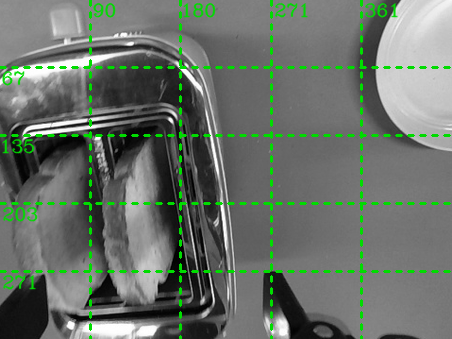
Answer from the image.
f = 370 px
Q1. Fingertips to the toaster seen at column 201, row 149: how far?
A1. 9.5 cm

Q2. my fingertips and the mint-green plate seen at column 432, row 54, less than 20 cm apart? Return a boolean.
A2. false

